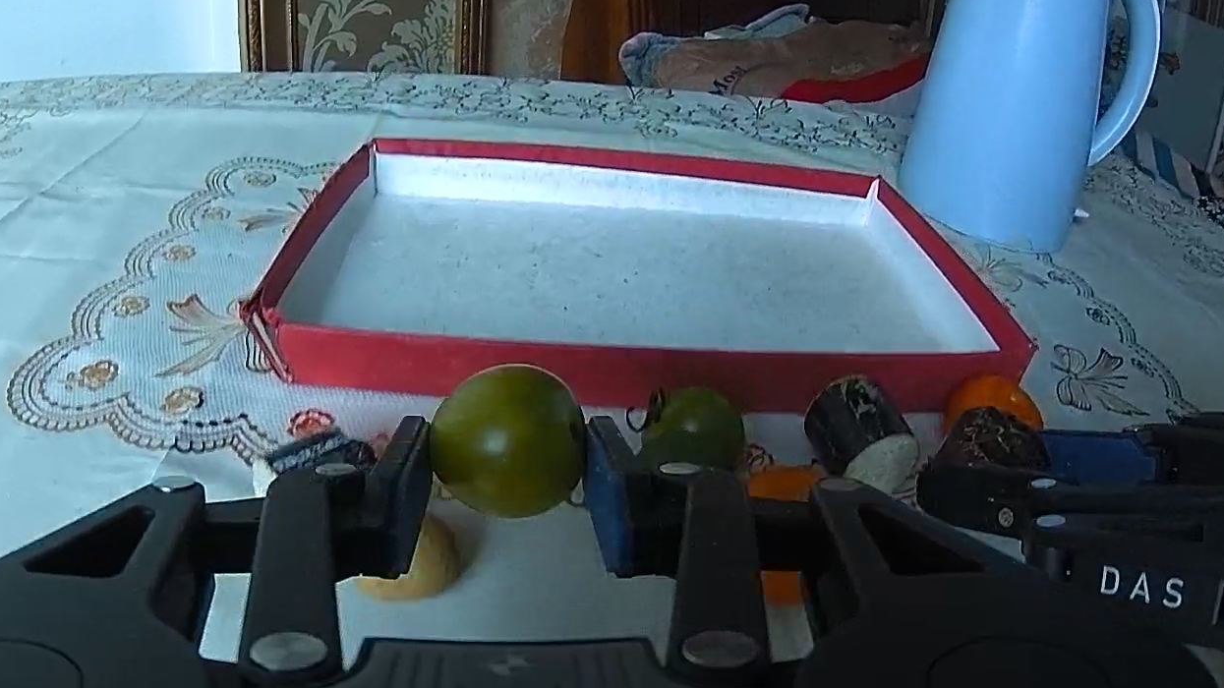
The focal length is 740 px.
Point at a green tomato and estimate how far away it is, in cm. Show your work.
Position in the image: (510, 440)
Edge pixels: (508, 365), (508, 518)
Size in the image = 518 − 365 = 153 px
Real size ≈ 3.1 cm
Distance from the camera = focal length × real size ÷ size in the image = 740 × 3.1 ÷ 153 = 15.0 cm
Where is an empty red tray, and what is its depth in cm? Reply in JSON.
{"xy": [613, 367], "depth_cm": 25.5}
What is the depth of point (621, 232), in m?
0.401
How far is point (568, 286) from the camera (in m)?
0.349
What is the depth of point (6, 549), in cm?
18.1
